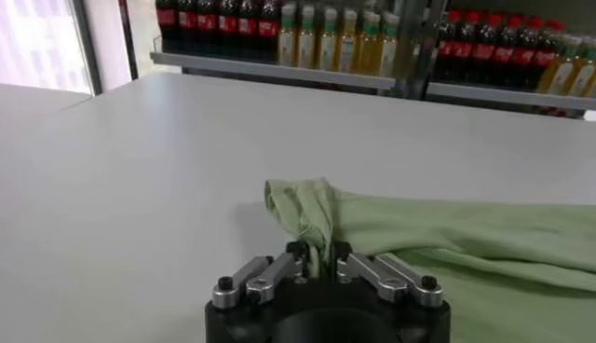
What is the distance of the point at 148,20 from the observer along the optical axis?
1.62 meters

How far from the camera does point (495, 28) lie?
33.37 inches

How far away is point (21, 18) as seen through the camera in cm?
164.7

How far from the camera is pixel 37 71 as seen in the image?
5.892 ft

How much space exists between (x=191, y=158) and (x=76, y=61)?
1957 millimetres

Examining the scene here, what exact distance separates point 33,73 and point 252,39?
5.524 feet

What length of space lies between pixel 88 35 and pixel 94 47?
0.06 metres

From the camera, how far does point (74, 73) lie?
70.50 inches

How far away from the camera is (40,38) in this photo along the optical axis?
1.70 m

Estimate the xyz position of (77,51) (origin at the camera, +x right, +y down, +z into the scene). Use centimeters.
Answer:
(-127.4, -69.8, 172.6)

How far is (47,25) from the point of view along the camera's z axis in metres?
1.66

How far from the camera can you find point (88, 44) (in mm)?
1692

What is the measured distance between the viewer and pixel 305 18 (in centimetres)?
89.0

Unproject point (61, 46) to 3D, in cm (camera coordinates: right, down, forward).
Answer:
(-135.2, -72.4, 171.2)

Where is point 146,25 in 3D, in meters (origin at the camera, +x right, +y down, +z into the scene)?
(-0.830, -0.799, 1.631)
